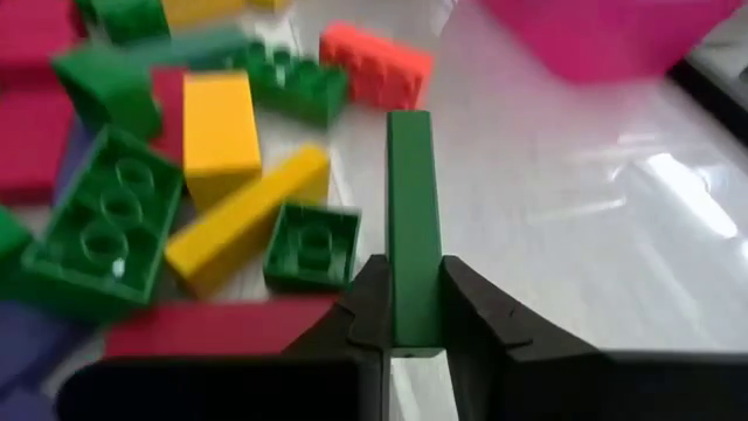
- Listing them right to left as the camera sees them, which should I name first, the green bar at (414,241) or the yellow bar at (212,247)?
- the green bar
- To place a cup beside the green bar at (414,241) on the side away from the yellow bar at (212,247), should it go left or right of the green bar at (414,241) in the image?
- right
